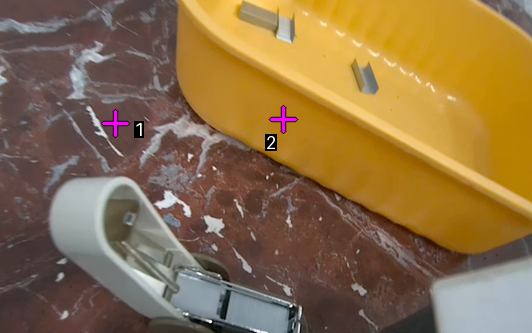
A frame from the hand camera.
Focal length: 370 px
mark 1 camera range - 8 inches.
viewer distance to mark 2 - 7 inches.
